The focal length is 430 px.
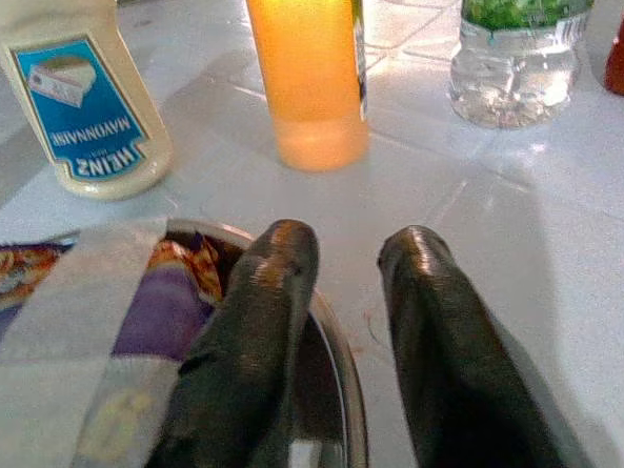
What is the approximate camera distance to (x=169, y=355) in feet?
0.35

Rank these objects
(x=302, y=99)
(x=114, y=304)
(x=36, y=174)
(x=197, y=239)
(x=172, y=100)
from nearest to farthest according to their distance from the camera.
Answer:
(x=114, y=304), (x=197, y=239), (x=302, y=99), (x=36, y=174), (x=172, y=100)

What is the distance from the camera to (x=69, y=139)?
20.1 centimetres

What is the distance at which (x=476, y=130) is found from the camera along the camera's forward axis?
0.24m

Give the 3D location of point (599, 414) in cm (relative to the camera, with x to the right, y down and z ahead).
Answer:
(8.4, 5.3, 12.3)

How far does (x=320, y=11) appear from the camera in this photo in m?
0.17

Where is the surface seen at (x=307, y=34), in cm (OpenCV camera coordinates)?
(-0.2, -8.4, 17.4)

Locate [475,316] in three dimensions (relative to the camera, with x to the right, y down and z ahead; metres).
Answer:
(0.026, 0.013, 0.066)

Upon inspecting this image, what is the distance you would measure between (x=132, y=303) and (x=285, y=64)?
0.12 m

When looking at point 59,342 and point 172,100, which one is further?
point 172,100

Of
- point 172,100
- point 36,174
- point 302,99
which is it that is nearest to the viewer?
point 302,99

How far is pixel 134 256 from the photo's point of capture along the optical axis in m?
0.14

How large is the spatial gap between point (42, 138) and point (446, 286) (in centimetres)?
20.7

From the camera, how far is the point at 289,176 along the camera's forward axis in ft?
0.75

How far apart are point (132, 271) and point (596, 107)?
0.26 m

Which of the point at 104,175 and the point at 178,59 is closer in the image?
the point at 104,175

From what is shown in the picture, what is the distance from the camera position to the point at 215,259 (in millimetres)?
149

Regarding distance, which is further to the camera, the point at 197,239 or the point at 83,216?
the point at 83,216

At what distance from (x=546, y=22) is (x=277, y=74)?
0.12 m

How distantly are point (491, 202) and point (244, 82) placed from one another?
0.716 feet

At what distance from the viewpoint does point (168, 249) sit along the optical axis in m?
0.14

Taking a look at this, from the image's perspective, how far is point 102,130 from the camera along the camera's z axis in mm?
203

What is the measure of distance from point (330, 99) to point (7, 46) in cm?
13.5
